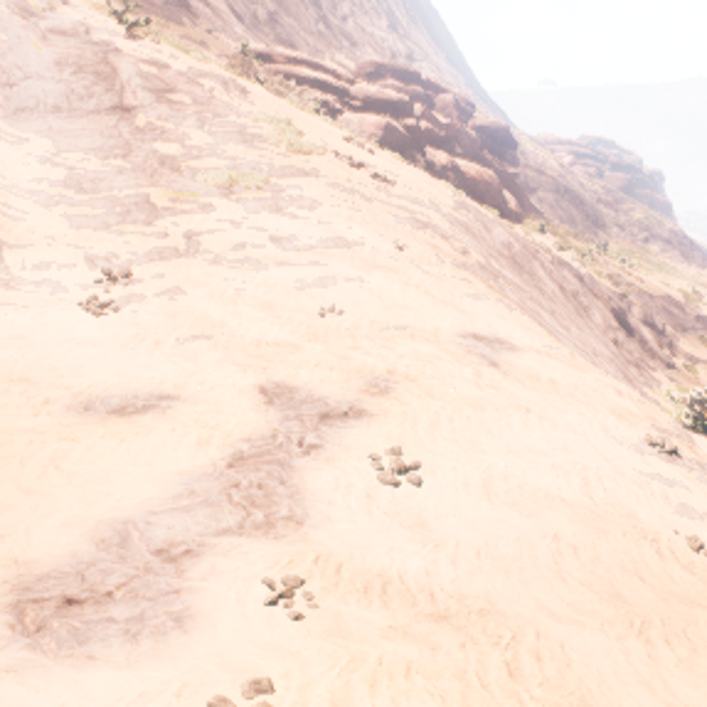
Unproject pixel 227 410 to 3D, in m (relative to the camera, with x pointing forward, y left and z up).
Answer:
(9.51, 1.43, -0.73)

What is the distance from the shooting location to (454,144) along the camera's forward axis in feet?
104

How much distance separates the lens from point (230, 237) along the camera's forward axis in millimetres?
14646

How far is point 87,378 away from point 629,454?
7037 millimetres

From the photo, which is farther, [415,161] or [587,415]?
[415,161]

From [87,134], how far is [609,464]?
13.1 meters

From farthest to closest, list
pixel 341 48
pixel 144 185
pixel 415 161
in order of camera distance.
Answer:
pixel 341 48, pixel 415 161, pixel 144 185

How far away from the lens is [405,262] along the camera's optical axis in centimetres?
1503

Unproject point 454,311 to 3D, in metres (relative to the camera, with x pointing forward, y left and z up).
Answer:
(13.54, -1.77, 0.63)

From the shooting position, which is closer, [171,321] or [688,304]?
[171,321]

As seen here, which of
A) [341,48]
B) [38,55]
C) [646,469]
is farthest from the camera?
[341,48]

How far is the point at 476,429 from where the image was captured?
977 centimetres

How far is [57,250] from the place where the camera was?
544 inches

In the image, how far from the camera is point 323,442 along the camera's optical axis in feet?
29.2

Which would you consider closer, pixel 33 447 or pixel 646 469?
pixel 33 447

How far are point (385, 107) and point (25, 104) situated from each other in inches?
577

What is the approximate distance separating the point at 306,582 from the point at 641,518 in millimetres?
4391

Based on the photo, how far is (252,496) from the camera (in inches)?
299

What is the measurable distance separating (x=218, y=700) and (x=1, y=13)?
61.7 ft

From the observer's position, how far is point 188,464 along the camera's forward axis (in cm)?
815

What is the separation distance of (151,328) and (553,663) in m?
7.78

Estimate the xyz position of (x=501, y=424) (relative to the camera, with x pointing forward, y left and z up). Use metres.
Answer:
(10.10, -1.96, -0.97)

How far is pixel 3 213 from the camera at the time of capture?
14468mm
